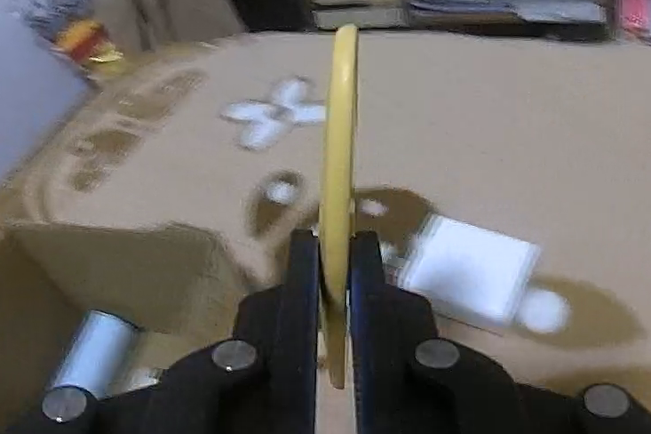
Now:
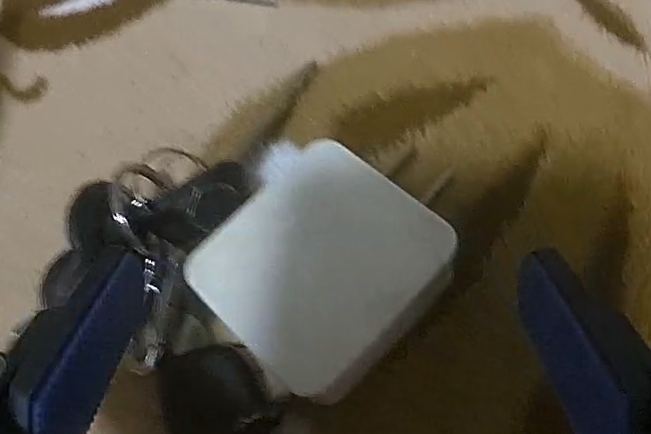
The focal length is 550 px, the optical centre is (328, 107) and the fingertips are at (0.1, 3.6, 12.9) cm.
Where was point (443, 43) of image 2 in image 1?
[606, 378]
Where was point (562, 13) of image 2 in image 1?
out of view
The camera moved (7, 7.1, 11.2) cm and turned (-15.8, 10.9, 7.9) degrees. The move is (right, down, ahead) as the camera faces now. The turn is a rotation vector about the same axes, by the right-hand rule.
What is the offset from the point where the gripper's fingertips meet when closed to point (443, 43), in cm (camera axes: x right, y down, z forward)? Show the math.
In image 1: (606, 378)
Lens distortion: too large to triangulate
Depth ≈ 16.7 cm
Right of the camera = (x - centre x) · depth / focal length = (443 - 328) · 16.7 / 550 = 3.5 cm
Down from the camera = (y - centre y) · depth / focal length = (43 - 107) · 16.7 / 550 = -1.9 cm
From the fingertips = (right, down, depth) - fingertips = (3.5, -1.9, 16.7) - (0.1, 3.6, 12.9) = (3.4, -5.5, 3.8) cm
If I closed now, would that point be between the fingertips? no
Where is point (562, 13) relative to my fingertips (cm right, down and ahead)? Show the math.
In image 1: out of view, so can't triangulate
Depth ≈ 16.2 cm
Right of the camera ≈ 7.4 cm
Down from the camera ≈ -3.0 cm
From the fingertips = (right, down, depth) - fingertips = (7.4, -3.0, 16.2) - (0.1, 3.6, 12.9) = (7.3, -6.6, 3.3) cm
If I closed now, would that point be between the fingertips? no
